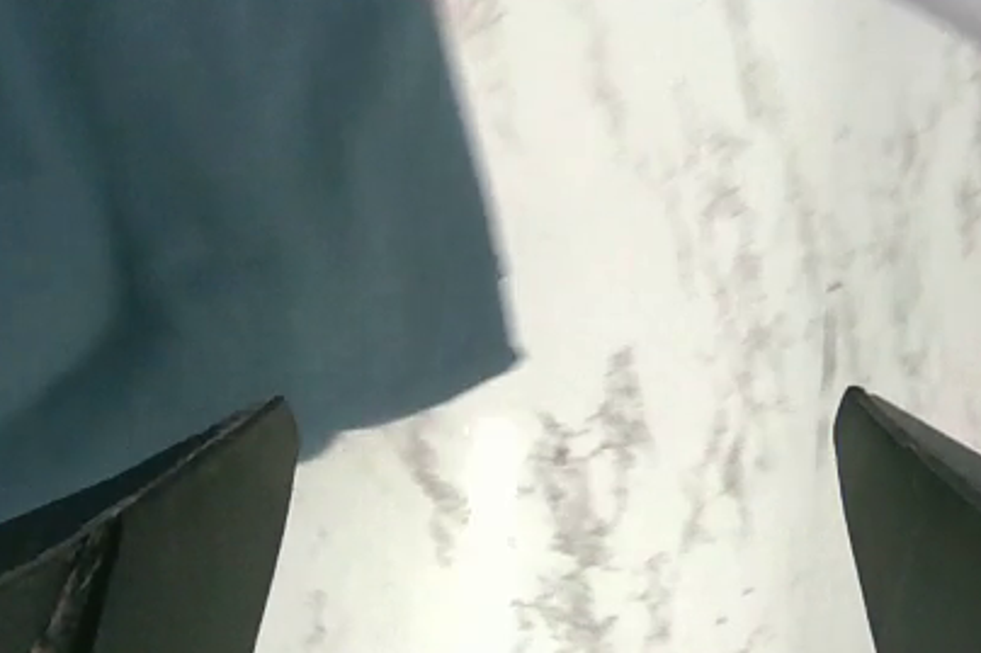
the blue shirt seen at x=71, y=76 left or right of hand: left
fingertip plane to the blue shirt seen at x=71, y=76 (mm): 107
